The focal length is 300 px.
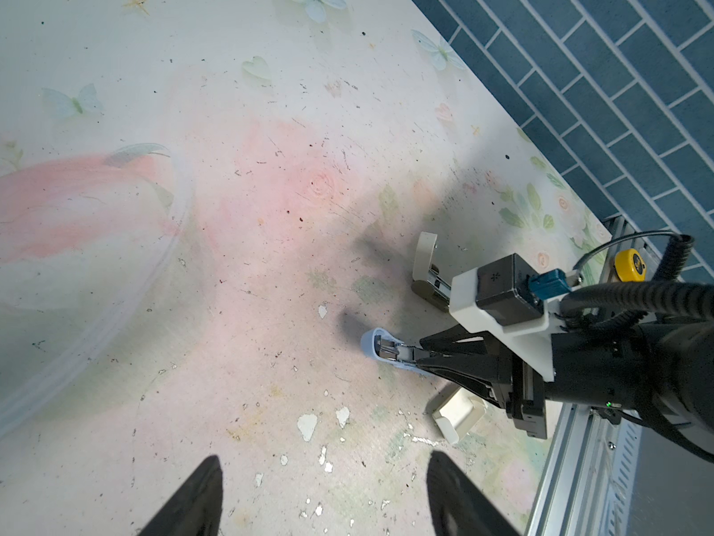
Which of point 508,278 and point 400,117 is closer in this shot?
point 508,278

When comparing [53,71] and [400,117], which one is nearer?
[53,71]

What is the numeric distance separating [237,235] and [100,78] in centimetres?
19.3

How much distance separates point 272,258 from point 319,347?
0.094 metres

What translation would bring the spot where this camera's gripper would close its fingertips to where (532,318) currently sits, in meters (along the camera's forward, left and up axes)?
(0.097, -0.112, 0.029)

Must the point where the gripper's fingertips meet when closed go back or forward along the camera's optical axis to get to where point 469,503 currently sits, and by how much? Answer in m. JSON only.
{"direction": "back", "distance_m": 0.020}

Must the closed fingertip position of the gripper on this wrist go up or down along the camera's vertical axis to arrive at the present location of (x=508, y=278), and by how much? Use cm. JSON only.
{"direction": "up", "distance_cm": 5.1}

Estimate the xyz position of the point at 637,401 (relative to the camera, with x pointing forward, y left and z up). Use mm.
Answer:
(202, -172, -78)

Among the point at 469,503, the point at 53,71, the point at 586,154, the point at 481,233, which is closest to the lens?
the point at 469,503

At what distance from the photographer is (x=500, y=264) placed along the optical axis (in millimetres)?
192

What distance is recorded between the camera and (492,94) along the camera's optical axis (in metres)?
0.609

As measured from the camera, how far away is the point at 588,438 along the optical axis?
1.341 feet

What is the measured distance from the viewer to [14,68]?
0.246 meters

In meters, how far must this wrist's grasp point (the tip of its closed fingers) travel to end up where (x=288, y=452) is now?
0.180

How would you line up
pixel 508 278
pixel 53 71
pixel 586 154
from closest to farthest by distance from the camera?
pixel 508 278 → pixel 53 71 → pixel 586 154

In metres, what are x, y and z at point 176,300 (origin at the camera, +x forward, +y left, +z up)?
(0.240, 0.154, -0.026)

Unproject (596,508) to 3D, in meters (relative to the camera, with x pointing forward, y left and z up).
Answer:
(0.373, -0.285, -0.269)

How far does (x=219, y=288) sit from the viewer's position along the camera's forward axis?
26.0 cm

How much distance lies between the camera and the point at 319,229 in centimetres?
33.1

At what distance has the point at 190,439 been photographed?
210mm

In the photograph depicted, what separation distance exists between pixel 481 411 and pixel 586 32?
586 mm

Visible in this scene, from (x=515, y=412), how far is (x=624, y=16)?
602 mm

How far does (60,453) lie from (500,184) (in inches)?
23.50

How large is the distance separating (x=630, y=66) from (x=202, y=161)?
66.3 cm

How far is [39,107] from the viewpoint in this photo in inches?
9.60

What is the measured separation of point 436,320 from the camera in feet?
1.186

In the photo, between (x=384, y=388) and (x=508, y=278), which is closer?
(x=508, y=278)
